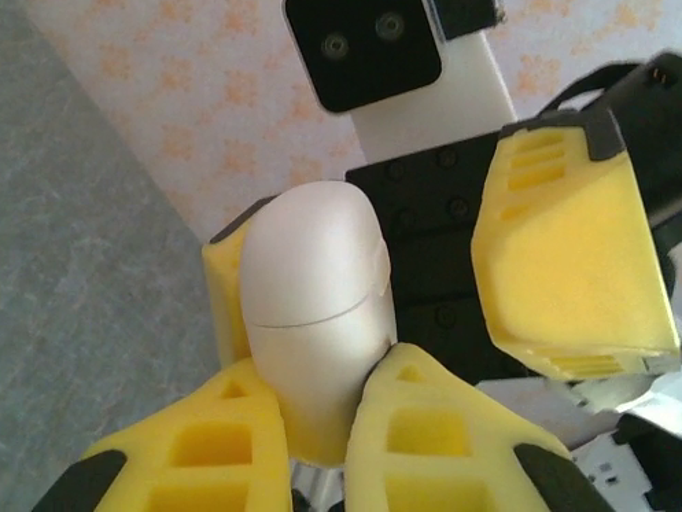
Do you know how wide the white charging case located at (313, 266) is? About 0.025 m
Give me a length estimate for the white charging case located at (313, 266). About 0.044 m
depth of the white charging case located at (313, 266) About 0.078 m
